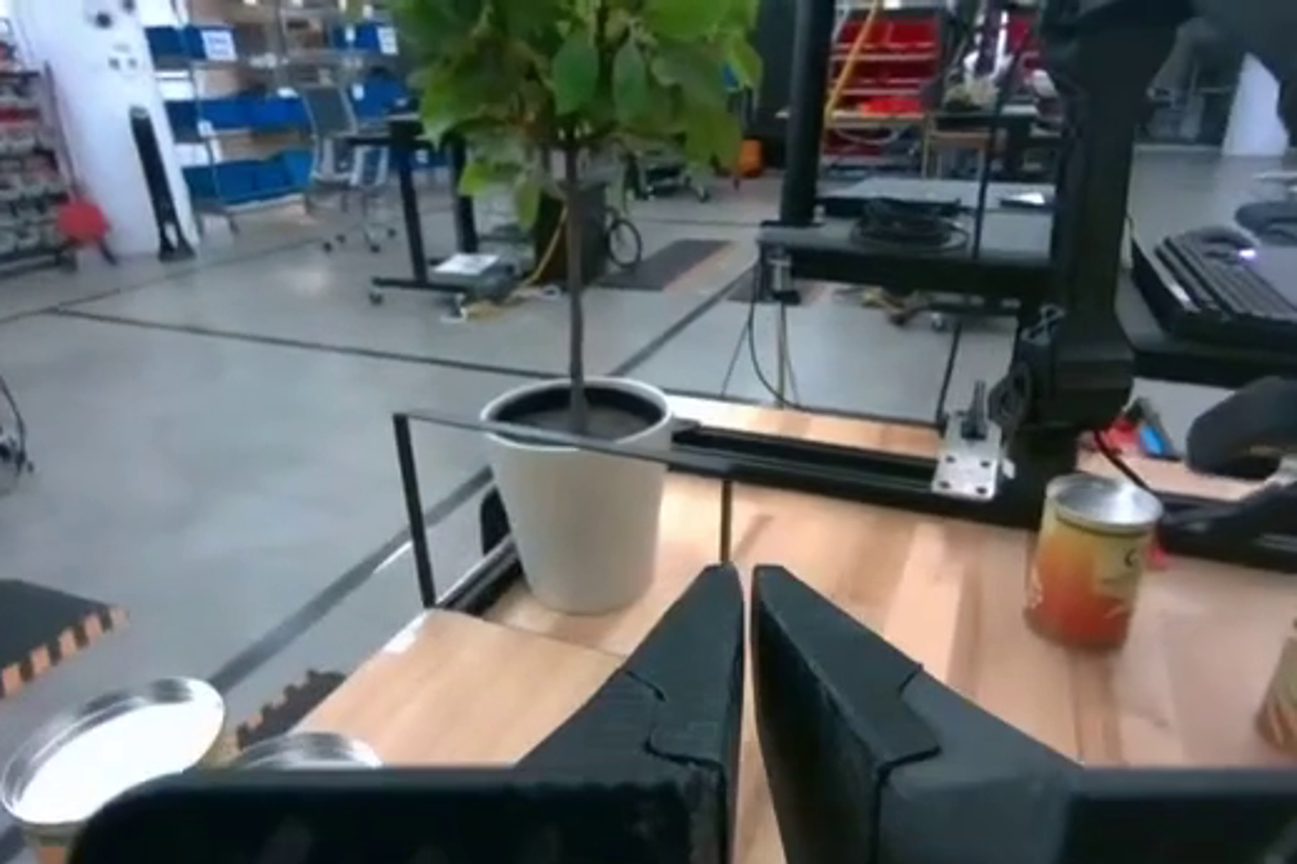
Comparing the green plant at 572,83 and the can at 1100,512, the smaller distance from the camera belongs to the green plant.
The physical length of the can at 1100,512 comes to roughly 11 cm.
